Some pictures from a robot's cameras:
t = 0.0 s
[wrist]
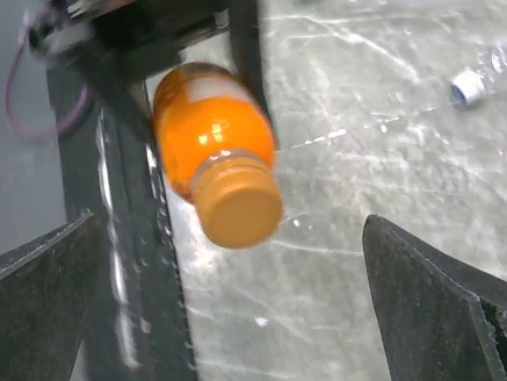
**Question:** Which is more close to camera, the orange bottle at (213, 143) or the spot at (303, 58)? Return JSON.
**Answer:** {"result": "orange bottle at (213, 143)"}

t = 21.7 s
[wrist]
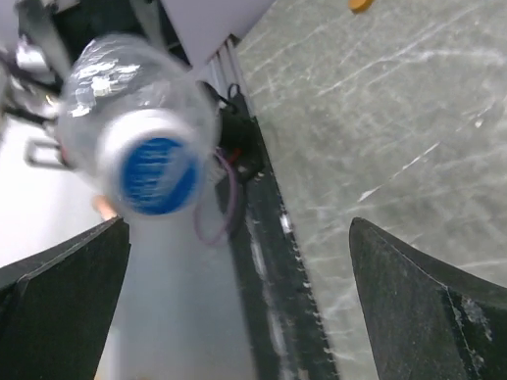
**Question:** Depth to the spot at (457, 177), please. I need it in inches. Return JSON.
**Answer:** {"result_in": 15.1}

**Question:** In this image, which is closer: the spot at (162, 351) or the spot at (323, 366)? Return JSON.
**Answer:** {"result": "spot at (323, 366)"}

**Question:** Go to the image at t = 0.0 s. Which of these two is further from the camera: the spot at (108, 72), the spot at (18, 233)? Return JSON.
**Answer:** {"result": "spot at (18, 233)"}

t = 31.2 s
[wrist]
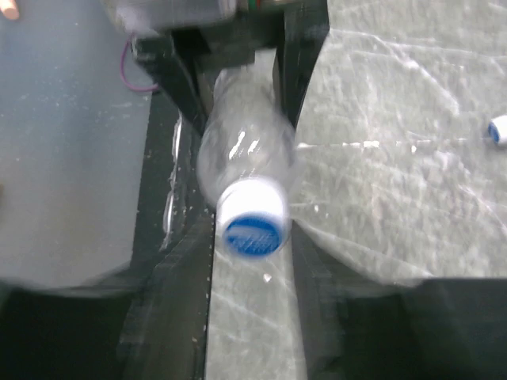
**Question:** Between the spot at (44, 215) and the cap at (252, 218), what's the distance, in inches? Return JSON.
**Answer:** {"result_in": 19.1}

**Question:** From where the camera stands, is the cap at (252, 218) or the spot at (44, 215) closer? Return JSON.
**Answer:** {"result": "cap at (252, 218)"}

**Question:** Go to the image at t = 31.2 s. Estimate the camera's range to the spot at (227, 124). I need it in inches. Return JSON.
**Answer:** {"result_in": 6.4}

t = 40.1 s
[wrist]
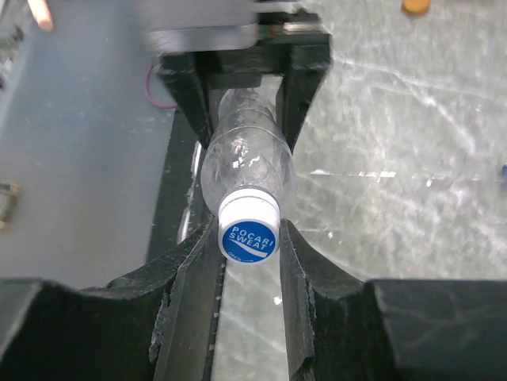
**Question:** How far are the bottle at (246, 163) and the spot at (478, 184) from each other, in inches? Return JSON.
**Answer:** {"result_in": 13.9}

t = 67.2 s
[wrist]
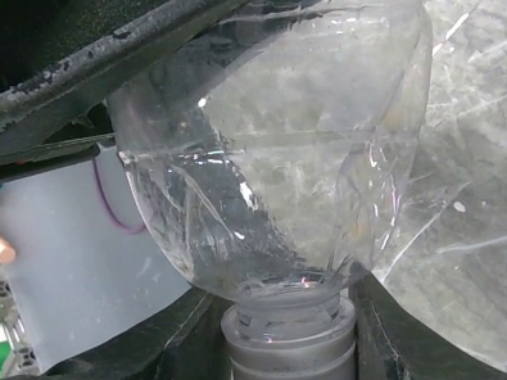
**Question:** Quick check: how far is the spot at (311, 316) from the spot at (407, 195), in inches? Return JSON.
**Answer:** {"result_in": 9.2}

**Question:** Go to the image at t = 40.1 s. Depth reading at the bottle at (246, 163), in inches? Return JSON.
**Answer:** {"result_in": 6.7}

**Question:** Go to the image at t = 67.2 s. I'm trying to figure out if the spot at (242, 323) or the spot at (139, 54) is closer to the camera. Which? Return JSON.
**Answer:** {"result": "spot at (139, 54)"}

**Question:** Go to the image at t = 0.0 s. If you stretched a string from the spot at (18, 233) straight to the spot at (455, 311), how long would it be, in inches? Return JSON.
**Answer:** {"result_in": 21.4}

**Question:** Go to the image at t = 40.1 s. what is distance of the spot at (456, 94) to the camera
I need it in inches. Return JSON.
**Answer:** {"result_in": 16.8}

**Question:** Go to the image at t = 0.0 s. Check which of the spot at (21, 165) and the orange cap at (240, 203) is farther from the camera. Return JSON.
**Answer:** {"result": "spot at (21, 165)"}

